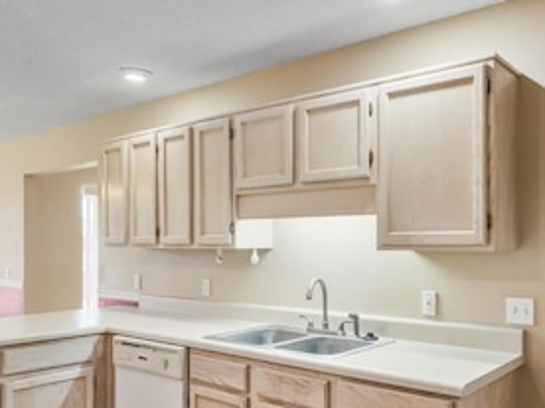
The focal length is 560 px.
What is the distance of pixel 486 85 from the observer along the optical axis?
7.38 feet

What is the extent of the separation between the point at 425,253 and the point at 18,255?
451 centimetres

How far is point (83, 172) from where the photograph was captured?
6326 millimetres

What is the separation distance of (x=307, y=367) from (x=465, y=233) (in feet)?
2.87

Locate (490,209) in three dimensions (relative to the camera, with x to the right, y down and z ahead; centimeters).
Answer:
(89, 3, 223)

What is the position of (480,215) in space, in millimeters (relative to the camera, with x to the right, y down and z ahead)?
(848, 50, 2214)

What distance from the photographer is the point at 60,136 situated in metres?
5.27

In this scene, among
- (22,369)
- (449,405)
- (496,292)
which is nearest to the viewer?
(449,405)

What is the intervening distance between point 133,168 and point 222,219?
0.99m

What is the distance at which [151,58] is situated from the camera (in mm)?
3458

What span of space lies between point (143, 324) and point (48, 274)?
293 centimetres

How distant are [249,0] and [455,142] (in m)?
1.15

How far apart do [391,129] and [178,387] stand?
171 centimetres

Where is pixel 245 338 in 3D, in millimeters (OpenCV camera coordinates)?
(-138, 756, 3144)

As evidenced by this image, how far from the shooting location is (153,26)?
118 inches

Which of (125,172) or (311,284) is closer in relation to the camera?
(311,284)

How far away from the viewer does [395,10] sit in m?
2.66

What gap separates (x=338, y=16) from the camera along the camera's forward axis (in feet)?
9.05

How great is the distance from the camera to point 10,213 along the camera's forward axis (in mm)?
5969

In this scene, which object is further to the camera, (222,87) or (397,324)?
(222,87)

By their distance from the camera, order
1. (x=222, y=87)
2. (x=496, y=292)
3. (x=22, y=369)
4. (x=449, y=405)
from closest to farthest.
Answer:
(x=449, y=405), (x=496, y=292), (x=22, y=369), (x=222, y=87)

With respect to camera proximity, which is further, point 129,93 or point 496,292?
point 129,93

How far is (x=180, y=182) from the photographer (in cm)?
359
